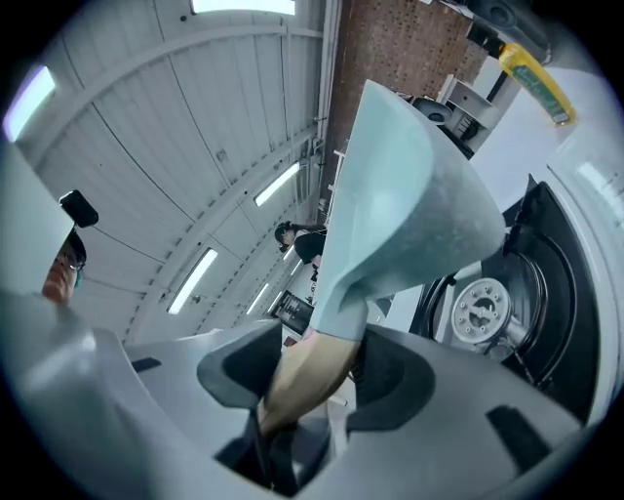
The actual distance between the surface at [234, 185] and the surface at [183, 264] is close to 1.48 meters.
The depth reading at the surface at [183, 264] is 1.84 meters.
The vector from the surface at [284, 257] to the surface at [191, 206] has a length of 3.39 meters.
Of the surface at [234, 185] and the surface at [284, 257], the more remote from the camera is the surface at [284, 257].
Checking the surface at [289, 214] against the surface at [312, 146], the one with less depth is the surface at [312, 146].
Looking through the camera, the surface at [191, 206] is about 1.59 meters away.
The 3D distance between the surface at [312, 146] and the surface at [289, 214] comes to 1.95 meters.
